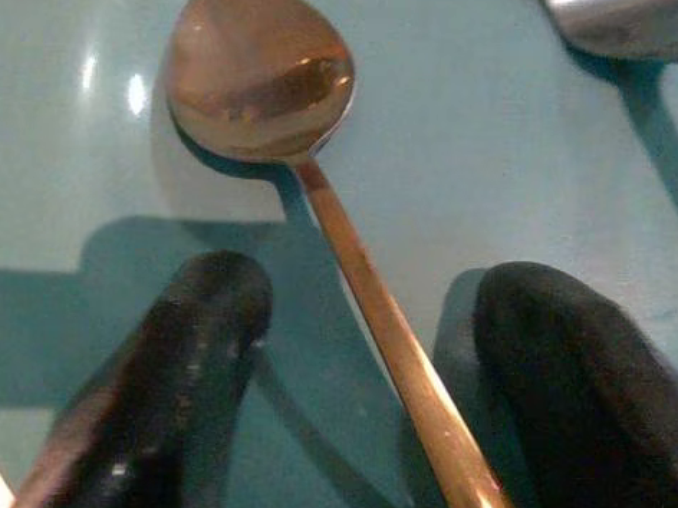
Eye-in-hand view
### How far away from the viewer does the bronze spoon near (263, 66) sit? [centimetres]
About 11.3 centimetres.

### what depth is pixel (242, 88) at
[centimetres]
About 11.3 centimetres.

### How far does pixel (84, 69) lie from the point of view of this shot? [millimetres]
About 120 millimetres.

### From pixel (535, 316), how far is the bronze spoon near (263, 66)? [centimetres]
About 6.8 centimetres.

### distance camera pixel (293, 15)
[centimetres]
About 11.4 centimetres.

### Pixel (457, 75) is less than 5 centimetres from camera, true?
No.

